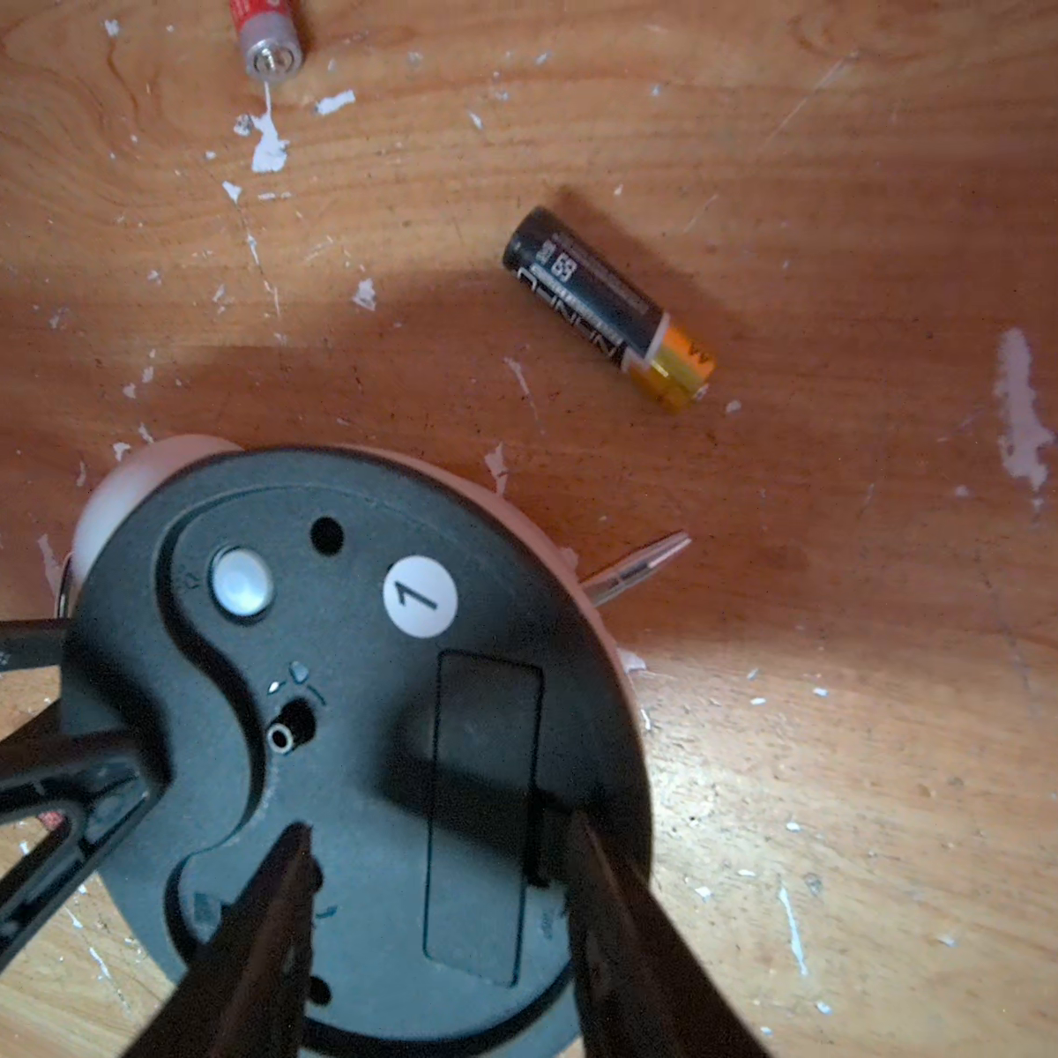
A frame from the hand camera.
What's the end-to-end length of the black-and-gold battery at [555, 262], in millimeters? Roughly 49 mm.
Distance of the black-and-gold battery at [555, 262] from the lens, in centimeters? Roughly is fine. It's roughly 12 cm from the lens.
